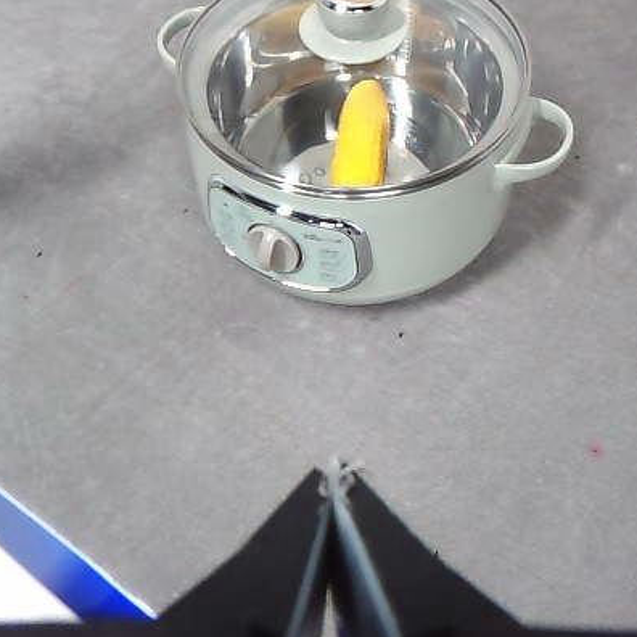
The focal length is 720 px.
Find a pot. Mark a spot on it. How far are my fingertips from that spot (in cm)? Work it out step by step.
Where the fingertips would meet: pixel (338, 485), depth ≈ 13.4 cm
Pot: pixel (407, 235), depth ≈ 46.9 cm
Forward = object depth − fingertip depth = 46.9 − 13.4 = 33.5 cm
Right of the fingertips ≈ 4.4 cm
Down from the fingertips ≈ -9.7 cm
Total distance = √(forward² + right² + down²) = √(33.5² + 4.4² + (-9.7)²) = 35.2 cm
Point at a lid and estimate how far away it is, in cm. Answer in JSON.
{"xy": [354, 58], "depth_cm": 45.9}
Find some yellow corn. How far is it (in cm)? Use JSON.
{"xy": [359, 132], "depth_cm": 54.8}
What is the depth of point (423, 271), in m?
0.507
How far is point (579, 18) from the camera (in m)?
0.719
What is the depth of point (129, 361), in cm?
53.5
